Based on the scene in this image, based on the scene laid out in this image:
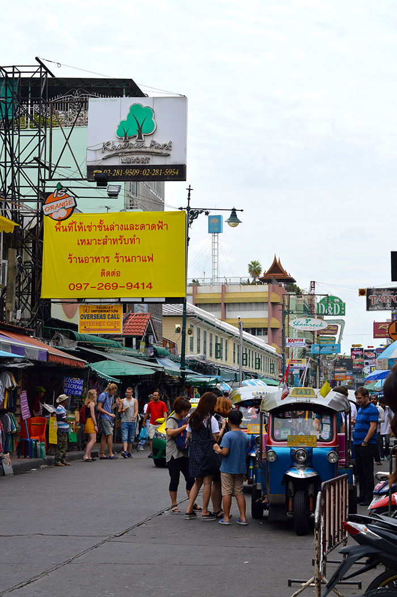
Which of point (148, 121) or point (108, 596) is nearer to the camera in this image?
point (108, 596)

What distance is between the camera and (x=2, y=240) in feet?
78.8

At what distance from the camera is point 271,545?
9461 millimetres

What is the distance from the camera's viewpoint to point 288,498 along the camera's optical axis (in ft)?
34.7

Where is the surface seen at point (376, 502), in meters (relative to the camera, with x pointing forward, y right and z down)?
(6.96, 1.58, 1.81)

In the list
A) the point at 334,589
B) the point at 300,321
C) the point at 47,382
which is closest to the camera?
the point at 334,589

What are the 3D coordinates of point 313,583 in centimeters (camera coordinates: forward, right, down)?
(688, 101, 249)

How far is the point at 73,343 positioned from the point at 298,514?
1742 centimetres

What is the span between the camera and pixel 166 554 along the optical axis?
8.74 m

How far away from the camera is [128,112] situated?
2716 cm

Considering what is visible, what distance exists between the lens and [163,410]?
23328mm

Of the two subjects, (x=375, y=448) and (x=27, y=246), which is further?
(x=27, y=246)

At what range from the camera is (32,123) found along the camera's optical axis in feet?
125

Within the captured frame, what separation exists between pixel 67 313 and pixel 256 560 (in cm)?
2178

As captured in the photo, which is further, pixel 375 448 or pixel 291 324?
pixel 291 324

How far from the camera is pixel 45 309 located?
26016 millimetres

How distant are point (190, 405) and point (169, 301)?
1344cm

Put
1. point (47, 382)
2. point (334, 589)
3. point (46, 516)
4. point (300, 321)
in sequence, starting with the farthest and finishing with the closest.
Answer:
point (300, 321)
point (47, 382)
point (46, 516)
point (334, 589)

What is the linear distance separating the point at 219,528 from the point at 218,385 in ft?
109

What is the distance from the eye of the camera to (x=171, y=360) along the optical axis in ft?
132

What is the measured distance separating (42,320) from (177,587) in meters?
18.8

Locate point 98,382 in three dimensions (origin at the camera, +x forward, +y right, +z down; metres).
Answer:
(26.95, -3.42, 2.90)

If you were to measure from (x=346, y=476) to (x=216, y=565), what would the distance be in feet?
5.52
